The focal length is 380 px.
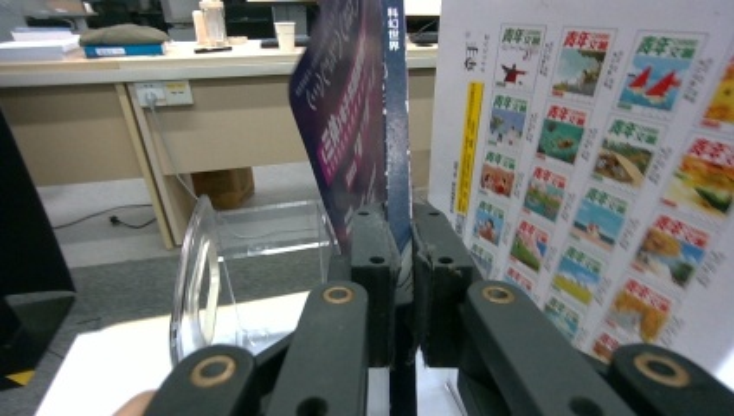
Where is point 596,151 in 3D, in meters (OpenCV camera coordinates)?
(0.116, -0.029, 0.188)

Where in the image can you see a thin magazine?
[373, 130]

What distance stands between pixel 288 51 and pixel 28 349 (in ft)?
4.156

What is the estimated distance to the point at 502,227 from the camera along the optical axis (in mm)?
251

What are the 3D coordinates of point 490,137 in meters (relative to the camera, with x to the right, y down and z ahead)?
(0.079, -0.045, 0.237)

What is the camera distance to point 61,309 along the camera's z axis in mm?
1243

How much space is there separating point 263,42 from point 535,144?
1.511 meters

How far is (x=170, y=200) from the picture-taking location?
1504 mm

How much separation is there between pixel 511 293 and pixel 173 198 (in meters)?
1.681

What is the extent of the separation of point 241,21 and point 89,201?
75.33 inches

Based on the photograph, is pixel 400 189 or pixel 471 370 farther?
pixel 400 189

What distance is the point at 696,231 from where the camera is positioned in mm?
160

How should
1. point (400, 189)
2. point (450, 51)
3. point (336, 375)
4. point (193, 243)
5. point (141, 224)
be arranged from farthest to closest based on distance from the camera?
point (141, 224) → point (450, 51) → point (193, 243) → point (400, 189) → point (336, 375)

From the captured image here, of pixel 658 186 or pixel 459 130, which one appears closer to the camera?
pixel 658 186

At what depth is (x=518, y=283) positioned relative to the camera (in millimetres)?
249

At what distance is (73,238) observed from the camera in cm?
163.8

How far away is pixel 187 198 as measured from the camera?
1694mm

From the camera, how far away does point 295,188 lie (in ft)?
6.856
